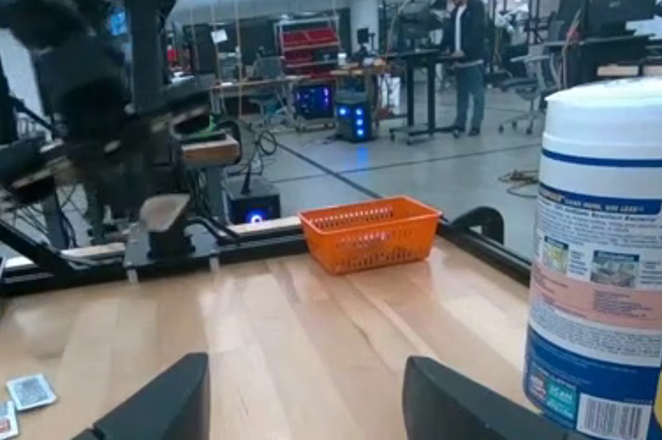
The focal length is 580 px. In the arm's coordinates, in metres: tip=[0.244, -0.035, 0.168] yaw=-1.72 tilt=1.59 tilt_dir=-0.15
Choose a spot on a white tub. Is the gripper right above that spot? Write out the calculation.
White tub: at (648, 263)
Where the gripper would land: below the picture
Offset right in the picture ≈ 0.188 m
Offset up in the picture ≈ 0.183 m
Picture right, in the arm's axes = (cos(yaw), sin(yaw)) = (cos(-1.72), sin(-1.72)) = (-0.149, -0.989)
Picture up, in the arm's axes = (-sin(yaw), cos(yaw)) = (0.989, -0.149)
Move = offset right × picture right + offset up × picture up = 0.188 × (-0.149, -0.989) + 0.183 × (0.989, -0.149) = (0.153, -0.213) m
New position = tip + move = (0.244, -0.035) + (0.153, -0.213) = (0.397, -0.248) m
Distance to move = √(0.153² + (-0.213)²) = 0.262 m
Lined up (within 0.02 m)? 0.262 ≥ 0.02, so no
